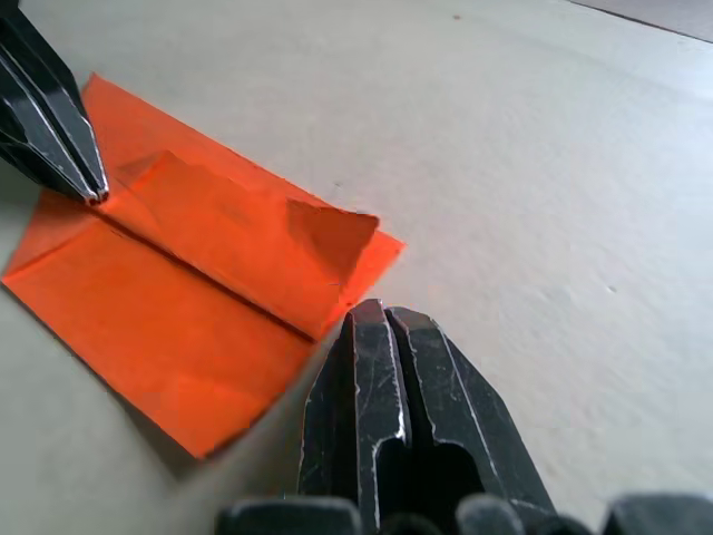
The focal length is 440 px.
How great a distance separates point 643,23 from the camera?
0.216m

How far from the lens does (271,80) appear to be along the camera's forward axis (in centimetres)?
17.3

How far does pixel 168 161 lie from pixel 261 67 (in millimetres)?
63

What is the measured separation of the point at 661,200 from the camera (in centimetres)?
13.6

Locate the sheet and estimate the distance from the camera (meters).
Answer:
[335,236], 0.117 meters

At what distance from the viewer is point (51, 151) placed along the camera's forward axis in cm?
12.6

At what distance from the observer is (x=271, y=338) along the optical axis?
10.1 cm

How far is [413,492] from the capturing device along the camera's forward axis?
0.198 ft

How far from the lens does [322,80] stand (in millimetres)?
174

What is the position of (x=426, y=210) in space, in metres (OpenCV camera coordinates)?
(0.021, -0.016, 0.131)

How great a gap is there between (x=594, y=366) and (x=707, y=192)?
0.279 feet

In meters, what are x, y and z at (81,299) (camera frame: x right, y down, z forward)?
(-0.069, 0.008, 0.108)

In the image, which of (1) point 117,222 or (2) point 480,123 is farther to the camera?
(2) point 480,123

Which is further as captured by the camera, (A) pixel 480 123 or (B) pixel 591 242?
(A) pixel 480 123

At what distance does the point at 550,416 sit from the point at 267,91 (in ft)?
0.480

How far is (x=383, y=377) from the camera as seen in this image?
0.066m

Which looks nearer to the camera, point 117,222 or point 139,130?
point 117,222

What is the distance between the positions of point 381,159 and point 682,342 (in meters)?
0.097
